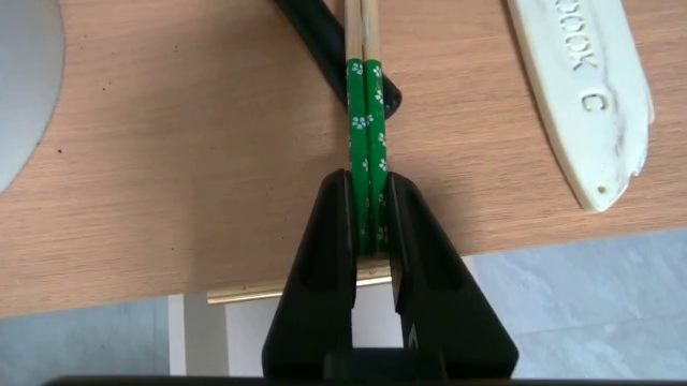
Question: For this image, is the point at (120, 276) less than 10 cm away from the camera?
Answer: No.

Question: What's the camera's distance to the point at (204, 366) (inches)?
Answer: 17.4 in.

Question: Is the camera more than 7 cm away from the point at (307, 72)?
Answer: Yes.

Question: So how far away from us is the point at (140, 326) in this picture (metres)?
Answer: 0.867 m.

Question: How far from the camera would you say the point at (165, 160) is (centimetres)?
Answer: 16.1 cm.

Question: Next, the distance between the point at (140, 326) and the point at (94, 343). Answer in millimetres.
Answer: 120 mm.

